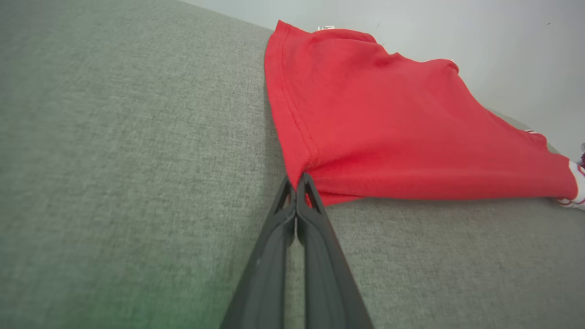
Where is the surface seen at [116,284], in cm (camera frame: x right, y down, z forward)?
(-6.2, 3.9, 7.5)

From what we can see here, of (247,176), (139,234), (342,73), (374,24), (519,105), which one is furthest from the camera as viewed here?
(519,105)

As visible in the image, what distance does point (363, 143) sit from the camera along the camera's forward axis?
0.145 metres

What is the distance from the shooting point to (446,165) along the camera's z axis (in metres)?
0.166

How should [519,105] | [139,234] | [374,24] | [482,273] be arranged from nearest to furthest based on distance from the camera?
1. [139,234]
2. [482,273]
3. [374,24]
4. [519,105]

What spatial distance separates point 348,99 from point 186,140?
0.126m

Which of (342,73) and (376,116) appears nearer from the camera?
(376,116)

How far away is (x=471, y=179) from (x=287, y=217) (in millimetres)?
165

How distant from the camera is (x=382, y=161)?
0.486 feet

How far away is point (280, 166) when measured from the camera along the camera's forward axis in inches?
5.04

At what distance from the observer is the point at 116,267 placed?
77 millimetres

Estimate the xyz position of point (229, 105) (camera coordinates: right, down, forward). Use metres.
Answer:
(-0.041, -0.045, 0.144)

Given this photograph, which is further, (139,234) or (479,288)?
(479,288)

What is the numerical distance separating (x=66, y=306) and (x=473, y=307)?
0.193 meters

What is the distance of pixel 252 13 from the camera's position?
0.419 m

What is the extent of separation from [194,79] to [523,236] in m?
0.293

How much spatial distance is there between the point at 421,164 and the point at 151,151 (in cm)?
17.1

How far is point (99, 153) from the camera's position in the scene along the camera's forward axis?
0.097 m

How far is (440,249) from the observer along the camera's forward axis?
136 mm

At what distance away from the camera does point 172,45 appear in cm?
16.6

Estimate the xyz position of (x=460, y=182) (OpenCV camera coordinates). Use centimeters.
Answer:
(12.7, 0.6, 16.1)

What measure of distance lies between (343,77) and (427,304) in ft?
0.579
